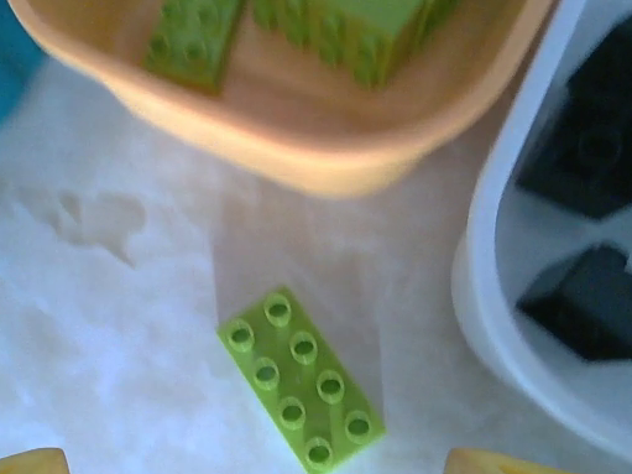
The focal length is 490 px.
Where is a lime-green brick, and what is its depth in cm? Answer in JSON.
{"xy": [299, 381], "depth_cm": 17.2}
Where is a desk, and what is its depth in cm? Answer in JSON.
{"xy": [43, 359], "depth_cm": 19.5}
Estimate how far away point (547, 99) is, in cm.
18.1
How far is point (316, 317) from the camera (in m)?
0.184
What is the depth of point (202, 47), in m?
0.191
